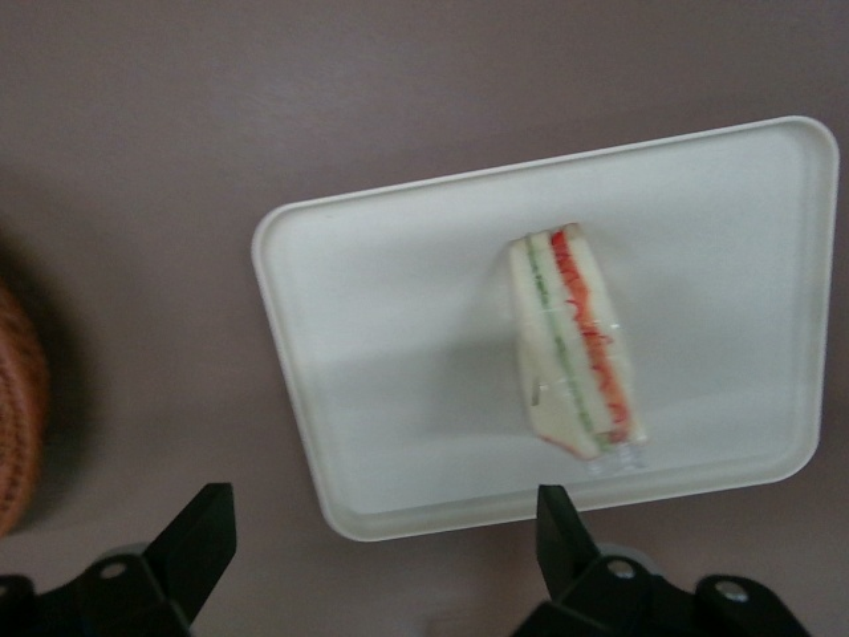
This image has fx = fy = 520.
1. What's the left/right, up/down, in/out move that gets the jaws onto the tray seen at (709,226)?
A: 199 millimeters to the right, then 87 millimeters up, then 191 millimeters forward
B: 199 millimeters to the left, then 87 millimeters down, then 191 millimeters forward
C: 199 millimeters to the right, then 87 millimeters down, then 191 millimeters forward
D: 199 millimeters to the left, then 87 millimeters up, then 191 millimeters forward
A
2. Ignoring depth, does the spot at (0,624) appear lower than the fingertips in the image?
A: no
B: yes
B
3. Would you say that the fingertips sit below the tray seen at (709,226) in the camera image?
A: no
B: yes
B
